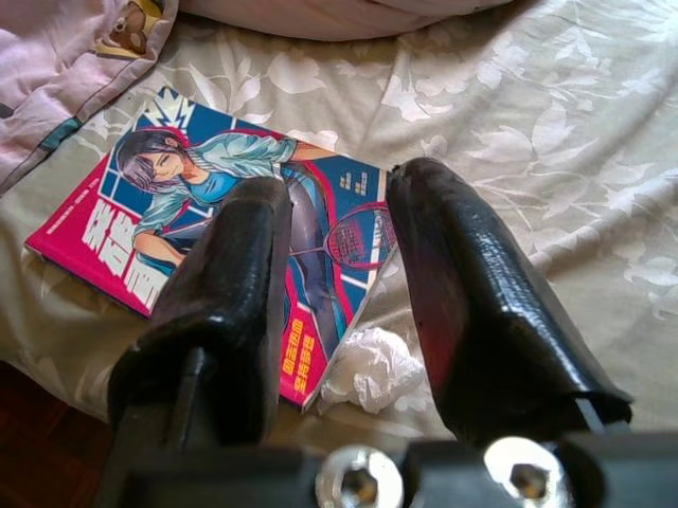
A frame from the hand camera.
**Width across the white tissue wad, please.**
0.053m

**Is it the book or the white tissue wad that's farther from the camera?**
the book

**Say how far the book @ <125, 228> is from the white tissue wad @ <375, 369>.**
0.183m

